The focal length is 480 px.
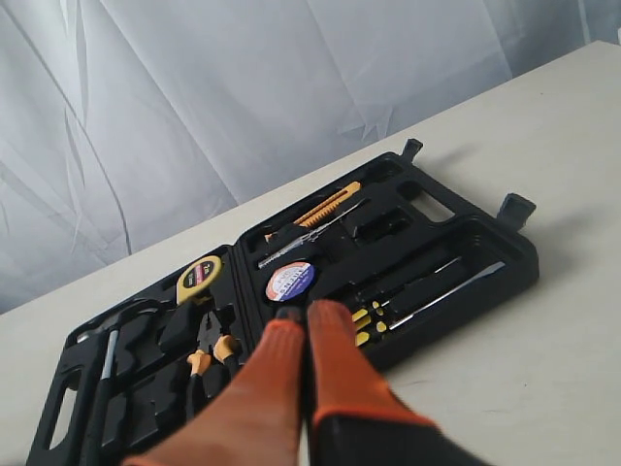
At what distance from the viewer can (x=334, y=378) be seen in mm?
83

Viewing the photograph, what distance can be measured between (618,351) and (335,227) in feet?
0.806

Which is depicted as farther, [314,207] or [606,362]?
[314,207]

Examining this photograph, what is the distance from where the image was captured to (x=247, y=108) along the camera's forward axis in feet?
2.270

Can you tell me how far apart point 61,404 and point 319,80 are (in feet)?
1.624

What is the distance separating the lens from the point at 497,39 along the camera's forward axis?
2.113ft

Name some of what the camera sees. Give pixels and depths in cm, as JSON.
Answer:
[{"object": "open case", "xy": [505, 272], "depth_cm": 32.7}]

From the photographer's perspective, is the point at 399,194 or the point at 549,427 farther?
the point at 399,194

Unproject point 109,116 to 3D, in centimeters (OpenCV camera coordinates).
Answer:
(-28.1, -13.6, 67.6)

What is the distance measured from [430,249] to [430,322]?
0.068 m

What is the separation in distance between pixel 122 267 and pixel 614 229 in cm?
58.1

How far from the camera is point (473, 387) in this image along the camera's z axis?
291 millimetres

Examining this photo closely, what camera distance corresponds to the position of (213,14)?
0.616m

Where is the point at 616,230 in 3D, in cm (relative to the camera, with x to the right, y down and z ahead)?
(21.7, 1.2, 34.1)

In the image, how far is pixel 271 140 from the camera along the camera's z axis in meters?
0.722

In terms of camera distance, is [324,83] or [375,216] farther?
[324,83]

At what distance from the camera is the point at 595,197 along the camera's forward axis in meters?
0.375

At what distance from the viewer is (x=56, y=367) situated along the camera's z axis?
1.730ft
